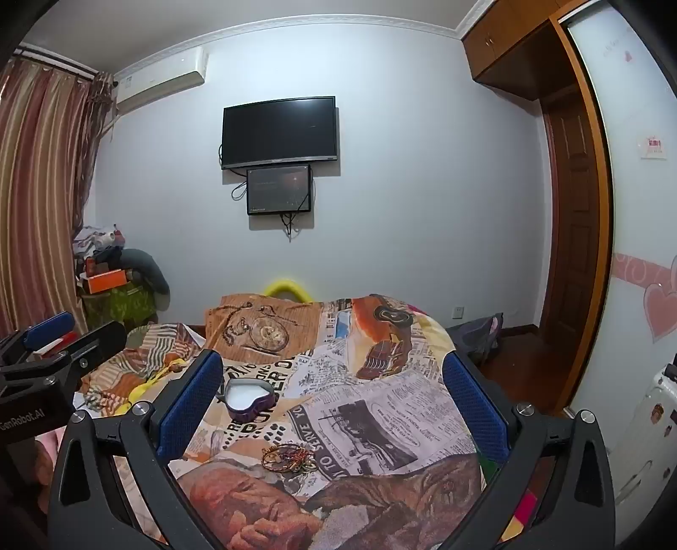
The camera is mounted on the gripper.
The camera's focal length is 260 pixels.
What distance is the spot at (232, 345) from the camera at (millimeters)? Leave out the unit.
743
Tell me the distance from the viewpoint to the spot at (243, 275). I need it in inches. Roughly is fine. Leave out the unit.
66
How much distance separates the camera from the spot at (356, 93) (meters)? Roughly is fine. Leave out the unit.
1.39
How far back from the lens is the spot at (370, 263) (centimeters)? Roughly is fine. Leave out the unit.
166
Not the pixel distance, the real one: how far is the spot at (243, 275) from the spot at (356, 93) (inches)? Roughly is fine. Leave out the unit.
56
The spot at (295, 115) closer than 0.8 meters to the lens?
no
